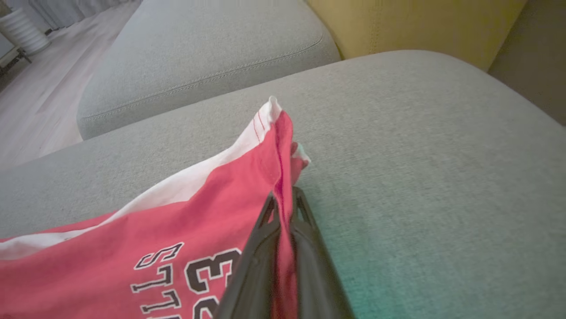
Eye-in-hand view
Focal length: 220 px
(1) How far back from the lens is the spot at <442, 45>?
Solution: It's 360 millimeters away.
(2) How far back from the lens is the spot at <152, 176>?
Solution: It's 197 millimeters away.
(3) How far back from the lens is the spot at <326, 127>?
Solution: It's 198 millimeters away.
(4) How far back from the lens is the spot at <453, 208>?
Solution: It's 139 millimeters away.
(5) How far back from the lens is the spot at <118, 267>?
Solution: It's 111 millimeters away.
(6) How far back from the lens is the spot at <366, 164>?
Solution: It's 169 millimeters away.
